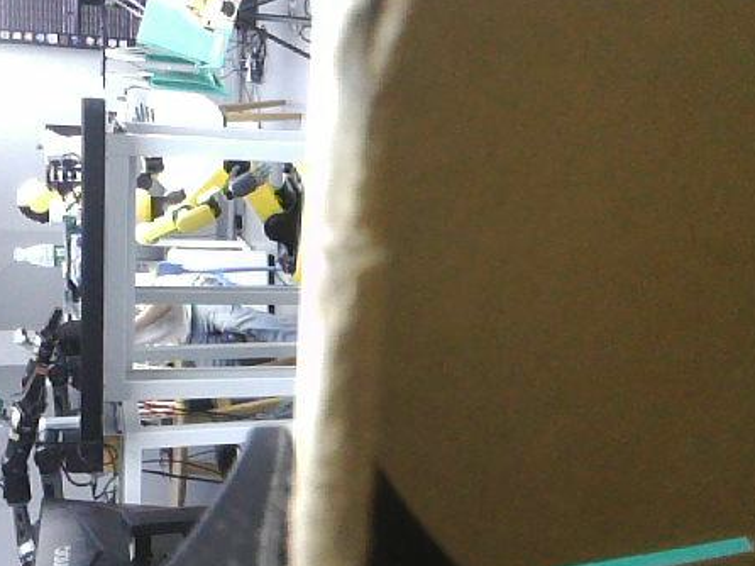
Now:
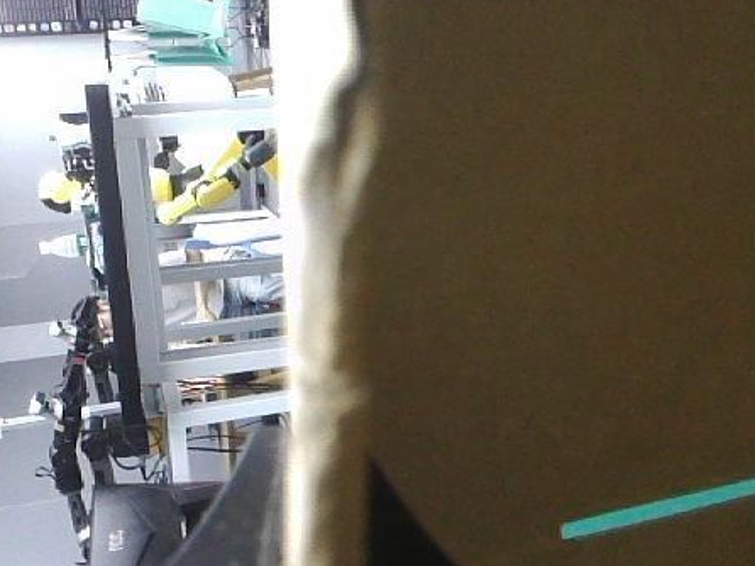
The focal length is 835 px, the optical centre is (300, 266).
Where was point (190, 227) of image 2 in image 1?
[164, 251]
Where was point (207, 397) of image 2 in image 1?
[163, 421]
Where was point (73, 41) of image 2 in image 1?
[69, 55]
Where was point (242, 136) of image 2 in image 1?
[228, 165]
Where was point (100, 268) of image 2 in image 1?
[75, 280]
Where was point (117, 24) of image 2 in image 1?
[113, 43]
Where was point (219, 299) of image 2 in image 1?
[185, 324]
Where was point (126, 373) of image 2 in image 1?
[90, 387]
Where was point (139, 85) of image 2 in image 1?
[130, 105]
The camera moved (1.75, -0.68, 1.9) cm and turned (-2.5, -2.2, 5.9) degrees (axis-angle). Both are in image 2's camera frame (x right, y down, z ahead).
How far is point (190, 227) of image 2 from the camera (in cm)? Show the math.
In image 1: (164, 251)
Lens distortion: small
Without the rotation = (164, 251) rotated by (2.5, 2.2, -5.9) degrees = (194, 227)
Parallax in x = 194 - 190 = 4 px, too small to triangulate
Estimated depth ≈ 351.3 cm
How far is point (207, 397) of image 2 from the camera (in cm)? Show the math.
In image 1: (163, 421)
Lens distortion: small
Without the rotation = (163, 421) rotated by (2.5, 2.2, -5.9) degrees = (211, 394)
Parallax in x = 211 - 207 = 4 px, too small to triangulate
Estimated depth ≈ 201.3 cm
